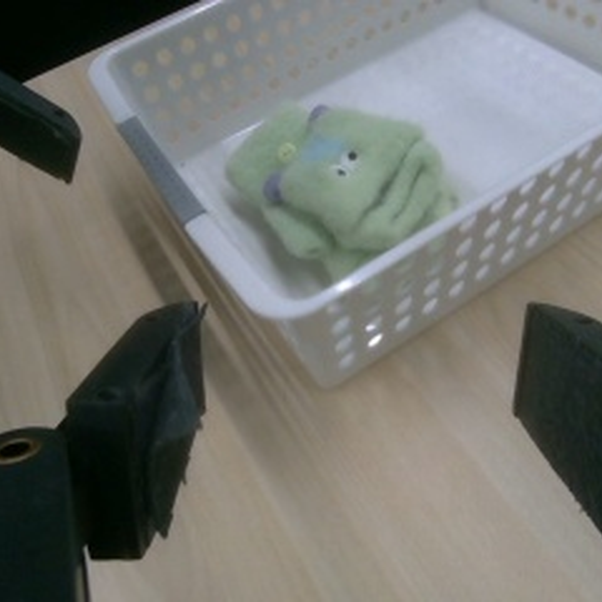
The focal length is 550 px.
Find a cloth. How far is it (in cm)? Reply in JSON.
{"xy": [334, 169], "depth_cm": 26.1}
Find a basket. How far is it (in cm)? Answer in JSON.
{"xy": [563, 94], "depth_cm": 33.5}
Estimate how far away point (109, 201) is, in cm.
34.3
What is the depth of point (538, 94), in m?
0.34
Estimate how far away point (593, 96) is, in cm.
33.0
